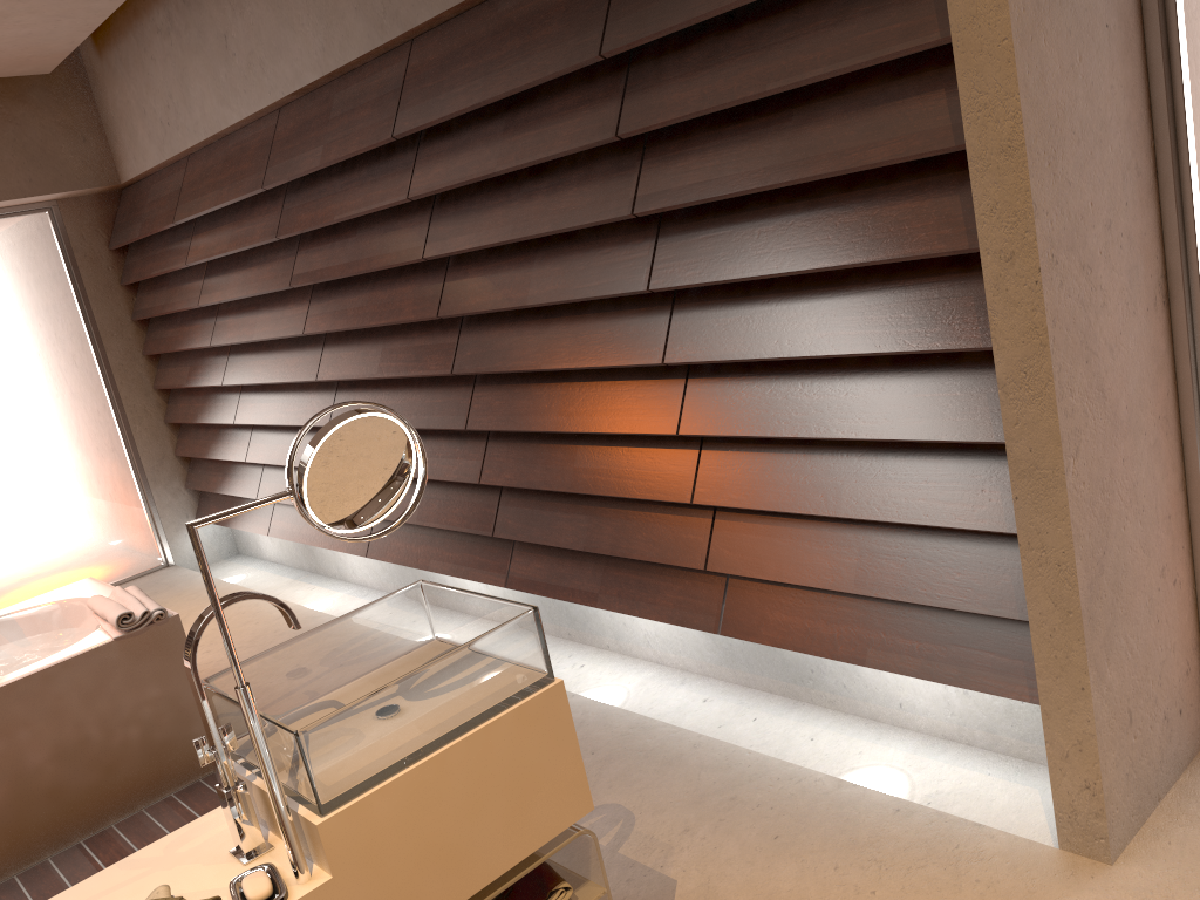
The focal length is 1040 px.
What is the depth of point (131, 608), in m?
3.07
